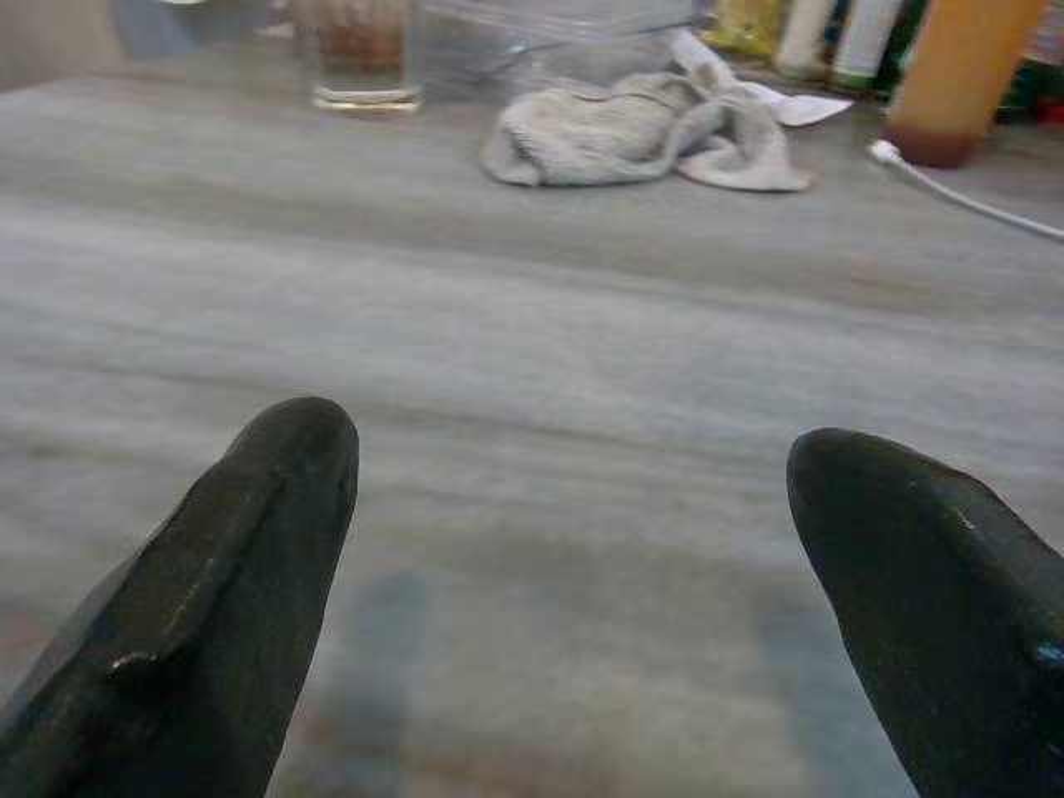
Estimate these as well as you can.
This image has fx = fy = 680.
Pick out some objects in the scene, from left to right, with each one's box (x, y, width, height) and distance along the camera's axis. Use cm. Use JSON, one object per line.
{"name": "clear drinking glass", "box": [294, 0, 130, 111], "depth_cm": 35.4}
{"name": "clear plastic container", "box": [426, 0, 267, 98], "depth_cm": 36.7}
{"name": "white cloth", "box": [482, 68, 329, 123], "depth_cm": 32.5}
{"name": "white bottle", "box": [773, 0, 63, 80], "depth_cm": 50.1}
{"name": "white bottle", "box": [831, 0, 73, 90], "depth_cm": 46.0}
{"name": "white cable", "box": [868, 140, 196, 103], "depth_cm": 36.5}

